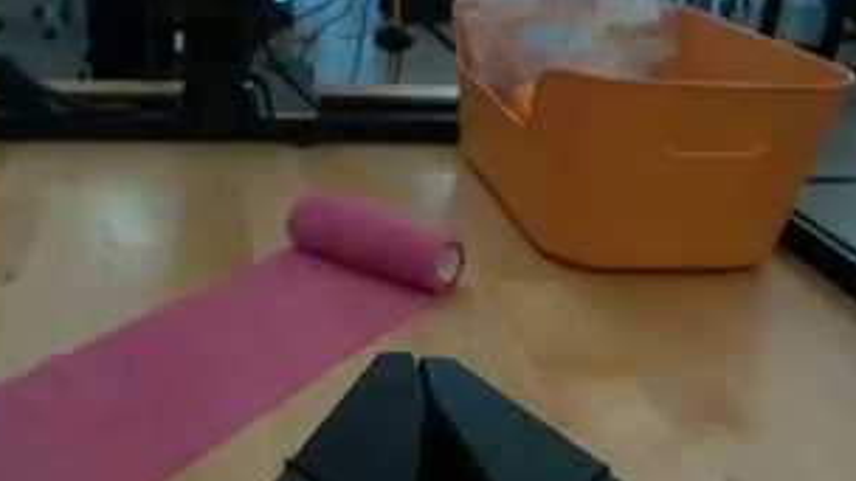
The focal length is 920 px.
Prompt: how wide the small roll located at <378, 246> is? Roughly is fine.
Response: About 4 cm across.

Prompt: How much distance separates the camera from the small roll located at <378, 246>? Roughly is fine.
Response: About 51 cm from the camera.

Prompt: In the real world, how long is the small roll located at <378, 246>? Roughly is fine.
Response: It's 11 cm long.

